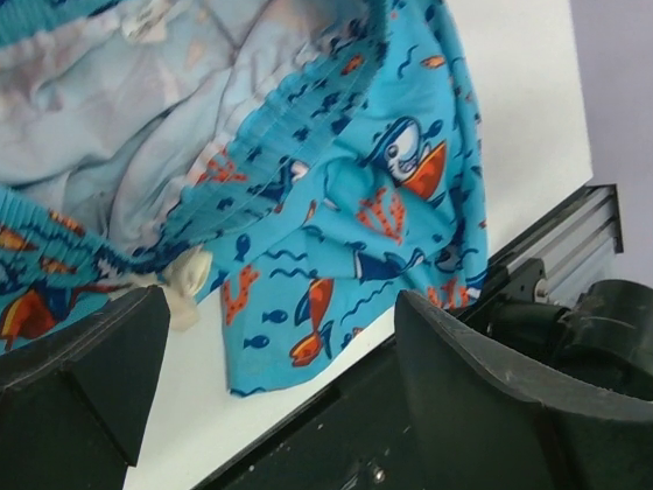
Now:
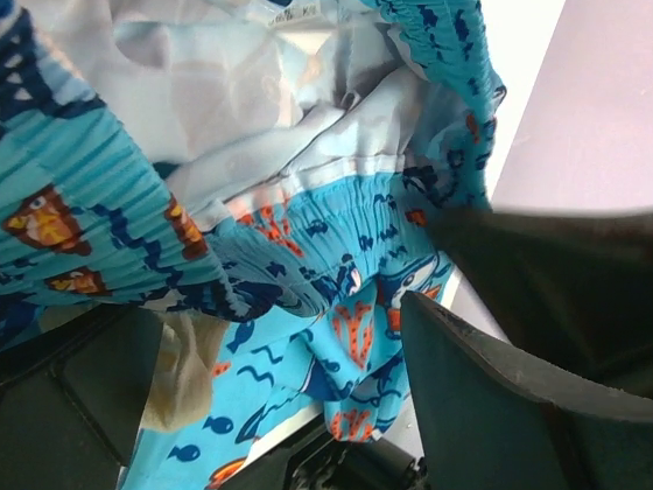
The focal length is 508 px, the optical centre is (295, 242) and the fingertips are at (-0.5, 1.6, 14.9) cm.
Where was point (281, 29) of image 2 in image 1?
[145, 38]
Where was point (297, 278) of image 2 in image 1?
[243, 199]
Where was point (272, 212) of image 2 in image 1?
[216, 162]
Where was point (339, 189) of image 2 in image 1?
[256, 118]
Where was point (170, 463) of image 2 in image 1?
[249, 351]
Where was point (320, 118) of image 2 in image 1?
[211, 83]
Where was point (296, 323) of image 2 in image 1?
[289, 224]
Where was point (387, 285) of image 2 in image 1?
[378, 165]
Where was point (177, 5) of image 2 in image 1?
[48, 63]
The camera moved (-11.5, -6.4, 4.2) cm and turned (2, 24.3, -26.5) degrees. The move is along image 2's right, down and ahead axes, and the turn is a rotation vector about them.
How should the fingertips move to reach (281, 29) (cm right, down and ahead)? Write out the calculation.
Match in image 1: (145, 38)
Lens distortion: small
With the camera's turn undone = (145, 38) rotated by (-2, -24.3, 26.5) degrees = (12, -88)
Shift in x = 12 - 281 = -269 px
Pixels from centre = 12 - 295 = -283 px
Depth = (focal length * move right - pixels from centre * move ahead) / shift = (508 * (-11.5) - (-283) * 4.2) / (-269) = (-5842 - (-1188.6)) / (-269) = -4653.4 / (-269) = 17.3 cm
Right of the camera = (x - centre x) * depth / focal length = (281 - 295) * 17.3 / 508 = -0.5 cm
Down from the camera = (y - centre y) * depth / focal length = (29 - 242) * 17.3 / 508 = -7.3 cm
Offset = (right, down, depth) - fingertips = (-0.5, -7.3, 17.3) - (-0.5, 1.6, 14.9) = (0.0, -8.9, 2.4) cm
Between the fingers? no
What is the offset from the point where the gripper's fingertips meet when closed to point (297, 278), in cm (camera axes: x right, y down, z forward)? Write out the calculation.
Match in image 1: (243, 199)
Lens distortion: small
With the camera's turn undone = (243, 199) rotated by (-2, -24.3, 26.5) degrees = (35, 137)
Shift in x = 35 - 297 = -262 px
Pixels from centre = 35 - 295 = -260 px
Depth = (focal length * move right - pixels from centre * move ahead) / shift = (508 * (-11.5) - (-260) * 4.2) / (-262) = (-5842 - (-1092)) / (-262) = -4750 / (-262) = 18.1 cm
Right of the camera = (x - centre x) * depth / focal length = (297 - 295) * 18.1 / 508 = 0.1 cm
Down from the camera = (y - centre y) * depth / focal length = (278 - 242) * 18.1 / 508 = 1.3 cm
Offset = (right, down, depth) - fingertips = (0.1, 1.3, 18.1) - (-0.5, 1.6, 14.9) = (0.6, -0.3, 3.2) cm
Between the fingers? no
